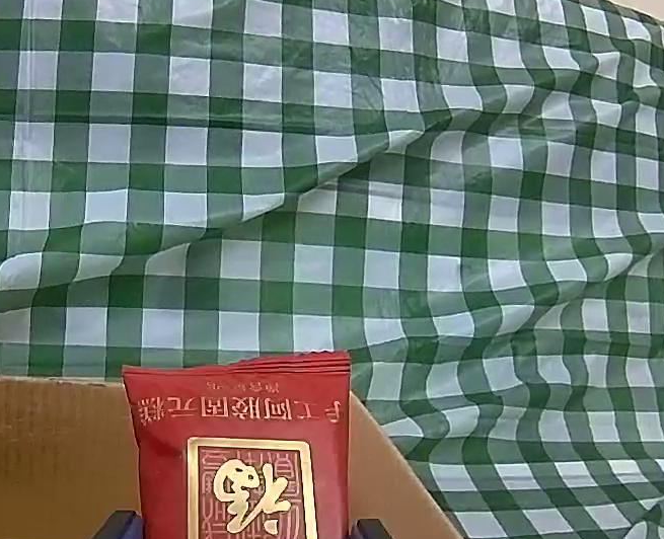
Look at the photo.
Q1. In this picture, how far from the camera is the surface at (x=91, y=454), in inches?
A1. 14.7 inches

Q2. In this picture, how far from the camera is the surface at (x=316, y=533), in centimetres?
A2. 14.4 centimetres

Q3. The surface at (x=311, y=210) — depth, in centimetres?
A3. 63.7 centimetres

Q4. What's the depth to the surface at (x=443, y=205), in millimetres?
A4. 679 millimetres

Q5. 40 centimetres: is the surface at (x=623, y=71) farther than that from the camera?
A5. yes

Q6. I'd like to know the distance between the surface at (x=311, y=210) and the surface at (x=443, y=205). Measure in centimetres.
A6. 12.4 centimetres

